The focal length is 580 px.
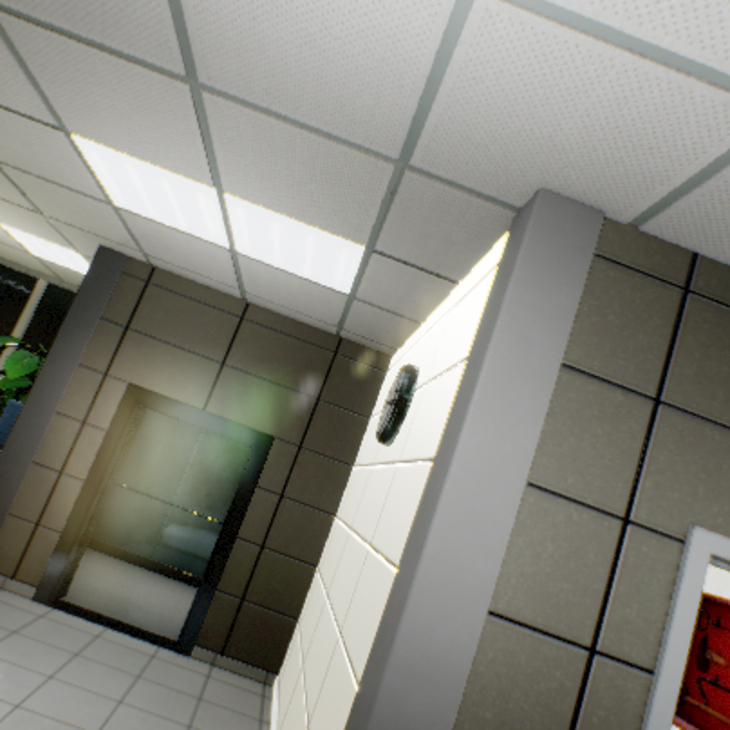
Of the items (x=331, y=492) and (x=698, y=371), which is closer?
(x=698, y=371)

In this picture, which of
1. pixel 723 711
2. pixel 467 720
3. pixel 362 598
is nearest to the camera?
pixel 467 720

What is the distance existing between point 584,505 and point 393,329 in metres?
2.96

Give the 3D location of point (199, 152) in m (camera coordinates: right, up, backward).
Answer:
(-0.92, 1.17, -3.18)

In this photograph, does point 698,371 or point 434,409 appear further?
point 434,409

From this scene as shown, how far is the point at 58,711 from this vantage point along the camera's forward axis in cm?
343

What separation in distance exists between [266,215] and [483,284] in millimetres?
1512

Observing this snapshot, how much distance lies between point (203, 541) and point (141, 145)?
578 centimetres

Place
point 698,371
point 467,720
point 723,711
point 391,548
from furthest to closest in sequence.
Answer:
1. point 723,711
2. point 391,548
3. point 698,371
4. point 467,720

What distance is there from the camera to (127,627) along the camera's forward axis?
5179 mm

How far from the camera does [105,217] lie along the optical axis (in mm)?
4816

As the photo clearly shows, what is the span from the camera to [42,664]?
3.93 meters

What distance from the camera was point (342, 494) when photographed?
5.58 metres

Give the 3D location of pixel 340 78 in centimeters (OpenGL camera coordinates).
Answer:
(-10, 110, -224)

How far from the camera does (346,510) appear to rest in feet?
16.2

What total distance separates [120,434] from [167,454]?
2.58 m

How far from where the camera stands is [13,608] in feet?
15.4

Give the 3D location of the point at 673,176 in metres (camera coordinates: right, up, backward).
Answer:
(1.11, 0.68, -2.15)

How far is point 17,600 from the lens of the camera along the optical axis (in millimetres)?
4862

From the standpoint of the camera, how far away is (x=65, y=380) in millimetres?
5384

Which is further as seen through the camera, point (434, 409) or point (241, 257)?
point (241, 257)

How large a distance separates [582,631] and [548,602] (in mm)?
164

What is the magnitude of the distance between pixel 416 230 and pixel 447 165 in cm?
67
